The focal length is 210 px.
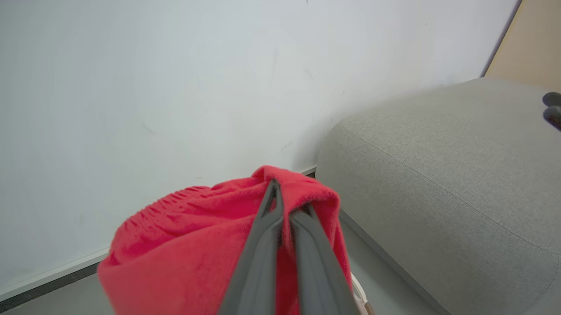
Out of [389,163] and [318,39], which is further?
[318,39]

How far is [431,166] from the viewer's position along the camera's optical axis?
17.39 inches

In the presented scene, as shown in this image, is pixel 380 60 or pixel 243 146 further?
pixel 380 60

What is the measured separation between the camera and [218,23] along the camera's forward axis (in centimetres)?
43.6

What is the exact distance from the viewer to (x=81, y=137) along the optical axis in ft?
1.358

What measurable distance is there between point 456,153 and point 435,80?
2.579 ft

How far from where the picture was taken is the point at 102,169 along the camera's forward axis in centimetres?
46.6

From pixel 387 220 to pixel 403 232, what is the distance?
1.67 inches

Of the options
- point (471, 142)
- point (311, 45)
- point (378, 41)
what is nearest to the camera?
point (471, 142)

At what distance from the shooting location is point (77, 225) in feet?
1.637

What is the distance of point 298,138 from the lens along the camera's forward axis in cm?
74.3

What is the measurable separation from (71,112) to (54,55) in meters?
0.100

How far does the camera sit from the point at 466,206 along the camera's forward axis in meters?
0.383

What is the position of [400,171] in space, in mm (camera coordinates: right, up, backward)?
(265, -10, -469)

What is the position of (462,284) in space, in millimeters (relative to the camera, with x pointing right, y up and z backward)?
(349, -227, -393)

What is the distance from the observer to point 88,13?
32.8 centimetres

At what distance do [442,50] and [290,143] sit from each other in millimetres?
822
